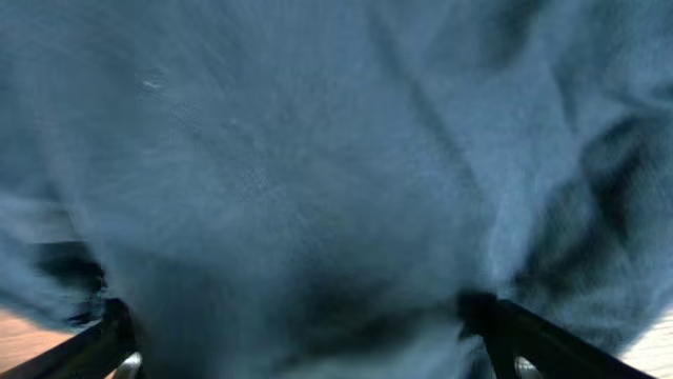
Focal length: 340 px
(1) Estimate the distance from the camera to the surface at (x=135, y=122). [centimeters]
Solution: 10
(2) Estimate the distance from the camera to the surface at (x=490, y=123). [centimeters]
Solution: 10
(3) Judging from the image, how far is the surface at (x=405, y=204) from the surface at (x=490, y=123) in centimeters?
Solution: 3
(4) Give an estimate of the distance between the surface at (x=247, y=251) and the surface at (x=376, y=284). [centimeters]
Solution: 4
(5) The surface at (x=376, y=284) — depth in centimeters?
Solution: 11
